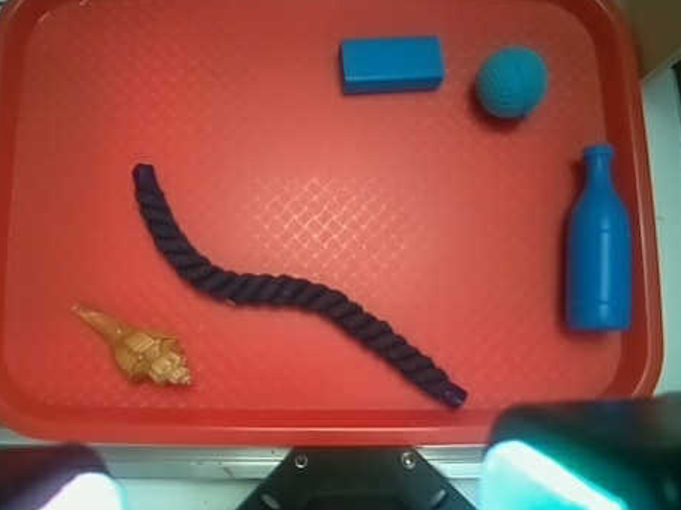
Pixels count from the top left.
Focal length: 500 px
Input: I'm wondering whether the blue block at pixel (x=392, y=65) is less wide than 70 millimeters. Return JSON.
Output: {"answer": true}
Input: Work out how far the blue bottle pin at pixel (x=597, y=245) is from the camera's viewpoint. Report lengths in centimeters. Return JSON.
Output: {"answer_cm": 27.5}
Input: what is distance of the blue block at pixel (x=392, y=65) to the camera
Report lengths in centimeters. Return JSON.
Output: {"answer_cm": 29.0}
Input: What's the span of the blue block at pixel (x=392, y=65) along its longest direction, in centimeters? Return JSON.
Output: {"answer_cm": 6.1}
